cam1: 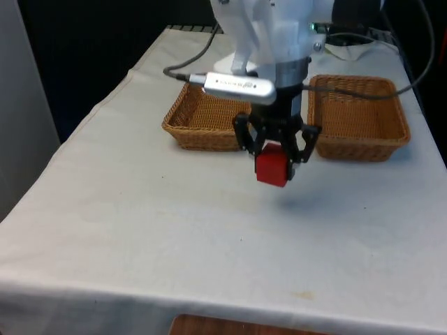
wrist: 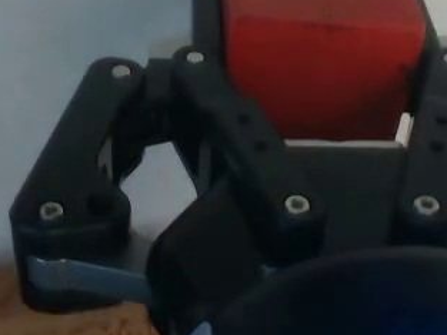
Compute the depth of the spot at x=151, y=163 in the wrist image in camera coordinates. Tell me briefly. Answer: I'd say 40.8 centimetres.
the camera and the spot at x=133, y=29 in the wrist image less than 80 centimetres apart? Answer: Yep
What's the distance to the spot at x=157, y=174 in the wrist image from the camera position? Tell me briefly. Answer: Depth: 41.3 centimetres.
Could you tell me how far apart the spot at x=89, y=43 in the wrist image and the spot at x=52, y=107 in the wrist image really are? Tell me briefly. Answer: Roughly 4.0 centimetres.
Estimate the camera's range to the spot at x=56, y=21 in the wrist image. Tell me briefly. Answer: Looks like 35.3 centimetres.
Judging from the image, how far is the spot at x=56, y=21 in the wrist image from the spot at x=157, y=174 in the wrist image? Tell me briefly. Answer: 9.5 centimetres
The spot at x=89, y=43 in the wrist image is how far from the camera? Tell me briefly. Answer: The camera is 36.1 centimetres from the spot at x=89, y=43 in the wrist image.
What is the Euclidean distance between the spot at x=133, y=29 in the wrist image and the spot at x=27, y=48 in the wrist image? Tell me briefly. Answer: Best guess: 4.6 centimetres.
